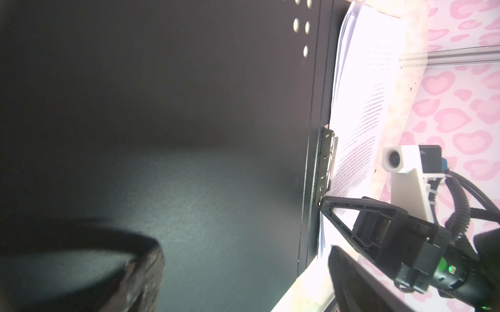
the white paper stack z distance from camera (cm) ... 20.3
